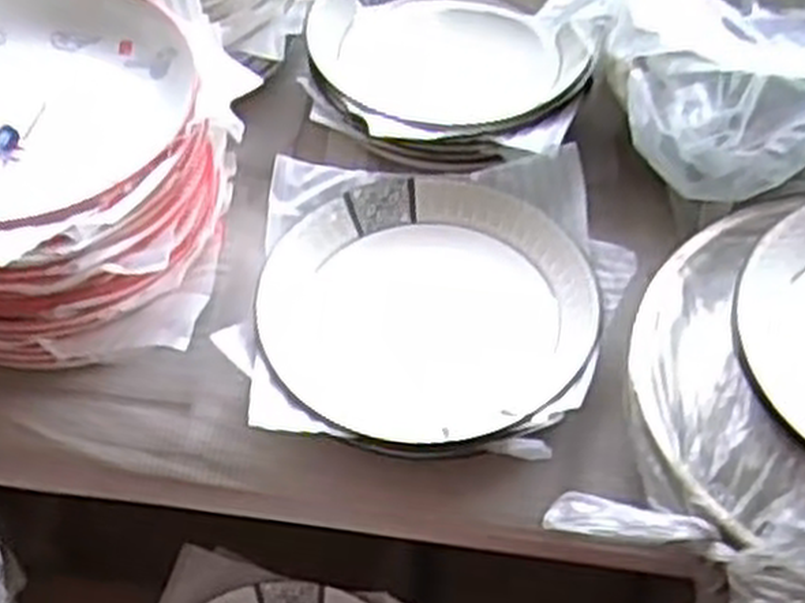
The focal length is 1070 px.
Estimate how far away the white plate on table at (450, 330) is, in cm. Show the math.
Endpoints: (253, 313), (603, 313)
Physical size ≈ 21.2 cm
Size in the image = 603 − 253 = 350 px
Depth = focal length × physical size ÷ size in the image = 1070 × 21.2 ÷ 350 = 64.8 cm
